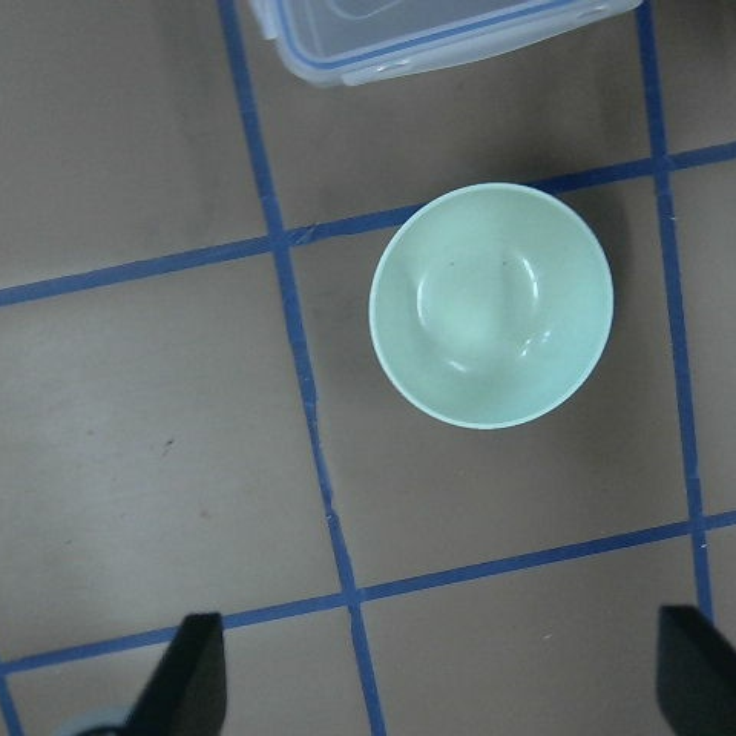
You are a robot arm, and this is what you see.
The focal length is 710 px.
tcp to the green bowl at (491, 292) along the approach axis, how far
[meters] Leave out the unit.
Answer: 0.293
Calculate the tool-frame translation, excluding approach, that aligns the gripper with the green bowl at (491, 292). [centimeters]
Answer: right: 5.4, then up: 7.3
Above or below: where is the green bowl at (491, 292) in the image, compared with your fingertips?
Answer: above
